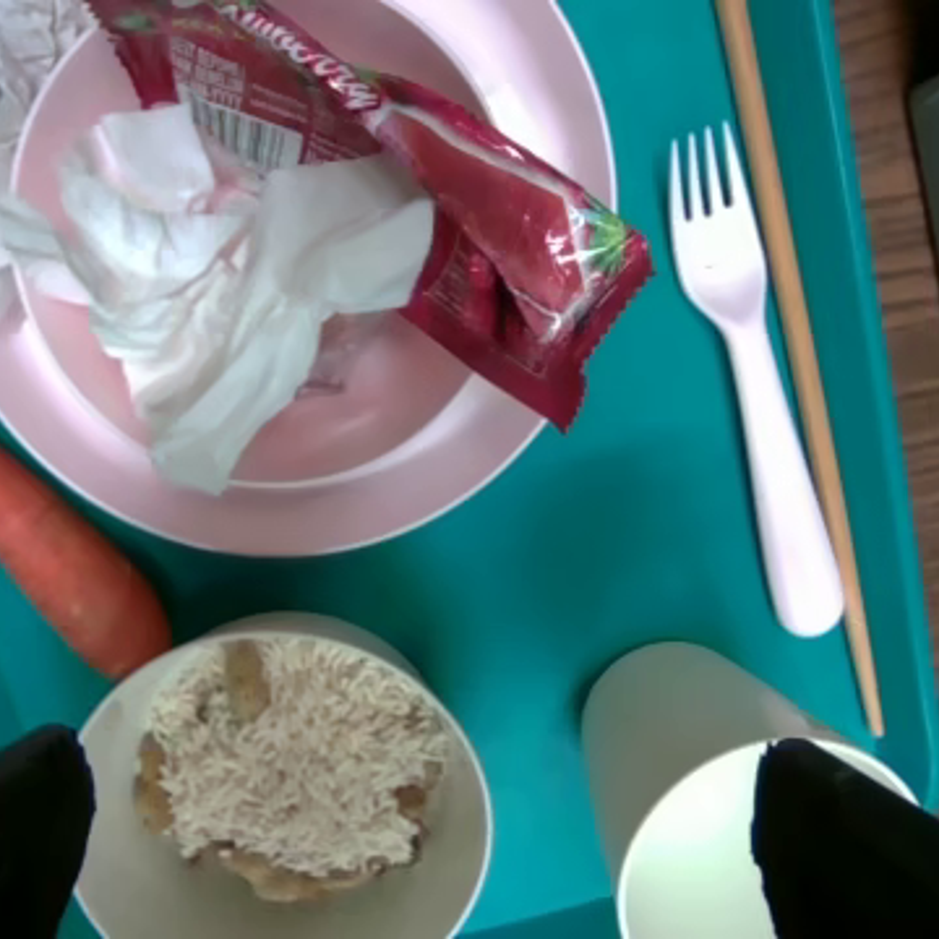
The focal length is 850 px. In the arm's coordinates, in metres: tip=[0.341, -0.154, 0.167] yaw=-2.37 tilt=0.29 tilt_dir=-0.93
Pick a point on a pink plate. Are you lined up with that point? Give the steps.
Pink plate: at (379, 455)
Spot straight below the gripper: (401, 500)
Offset right in the picture ~ -0.005 m
Offset up in the picture ~ 0.018 m
Picture right, in the arm's axes = (cos(yaw), sin(yaw)) = (cos(-2.37), sin(-2.37)) = (-0.717, -0.697)
Picture up, in the arm's axes = (-sin(yaw), cos(yaw)) = (0.697, -0.717)
Move = offset right * picture right + offset up * picture up = -0.005 * (-0.717, -0.697) + 0.018 * (0.697, -0.717) = (0.016, -0.009) m
Goal = tip + move = (0.341, -0.154) + (0.016, -0.009) = (0.357, -0.163) m
Distance to move = sqrt(0.016**2 + (-0.009)**2) = 0.018 m
Lined up (within 0.02 m)? 0.018 < 0.02, so yes
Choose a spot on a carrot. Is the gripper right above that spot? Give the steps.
Carrot: at (76, 577)
Spot straight below the gripper: (401, 500)
Offset right in the picture ~ -0.092 m
Offset up in the picture ~ -0.021 m
Picture right, in the arm's axes = (cos(yaw), sin(yaw)) = (cos(-2.37), sin(-2.37)) = (-0.717, -0.697)
Picture up, in the arm's axes = (-sin(yaw), cos(yaw)) = (0.697, -0.717)
Move = offset right * picture right + offset up * picture up = -0.092 * (-0.717, -0.697) + (-0.021) * (0.697, -0.717) = (0.051, 0.079) m
Goal = tip + move = (0.341, -0.154) + (0.051, 0.079) = (0.392, -0.075) m
Distance to move = sqrt(0.051**2 + 0.079**2) = 0.094 m
Lined up (within 0.02 m)? 0.094 >= 0.02, so no
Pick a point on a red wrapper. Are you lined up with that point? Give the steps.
Red wrapper: at (536, 272)
Spot straight below the gripper: (401, 500)
Offset right in the picture ~ 0.027 m
Offset up in the picture ~ 0.060 m
Picture right, in the arm's axes = (cos(yaw), sin(yaw)) = (cos(-2.37), sin(-2.37)) = (-0.717, -0.697)
Picture up, in the arm's axes = (-sin(yaw), cos(yaw)) = (0.697, -0.717)
Move = offset right * picture right + offset up * picture up = 0.027 * (-0.717, -0.697) + 0.060 * (0.697, -0.717) = (0.022, -0.062) m
Goal = tip + move = (0.341, -0.154) + (0.022, -0.062) = (0.363, -0.216) m
Distance to move = sqrt(0.022**2 + (-0.062)**2) = 0.066 m
Lined up (within 0.02 m)? 0.066 >= 0.02, so no
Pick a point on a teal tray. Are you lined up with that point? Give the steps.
Teal tray: at (593, 562)
Spot straight below the gripper: (401, 500)
Offset right in the picture ~ 0.061 m
Offset up in the picture ~ -0.025 m
Picture right, in the arm's axes = (cos(yaw), sin(yaw)) = (cos(-2.37), sin(-2.37)) = (-0.717, -0.697)
Picture up, in the arm's axes = (-sin(yaw), cos(yaw)) = (0.697, -0.717)
Move = offset right * picture right + offset up * picture up = 0.061 * (-0.717, -0.697) + (-0.025) * (0.697, -0.717) = (-0.061, -0.025) m
Goal = tip + move = (0.341, -0.154) + (-0.061, -0.025) = (0.280, -0.179) m
Distance to move = sqrt((-0.061)**2 + (-0.025)**2) = 0.066 m
Lined up (within 0.02 m)? 0.066 >= 0.02, so no
